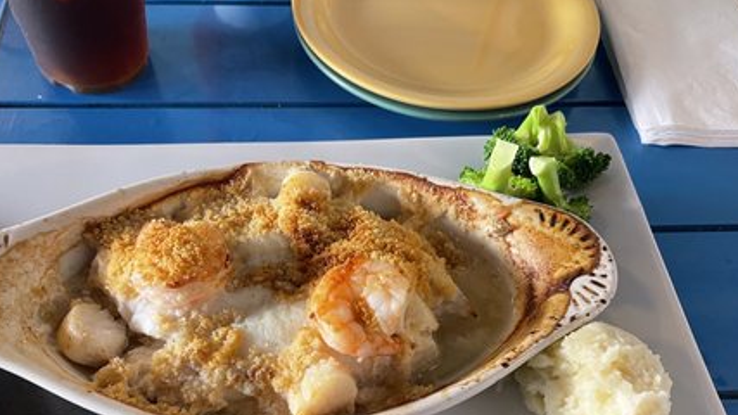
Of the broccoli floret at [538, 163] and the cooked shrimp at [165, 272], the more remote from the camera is the broccoli floret.
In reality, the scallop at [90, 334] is 2.5 centimeters wide.
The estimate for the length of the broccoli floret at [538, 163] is 6.3 centimeters.
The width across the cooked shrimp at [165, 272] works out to 4.7 centimeters.
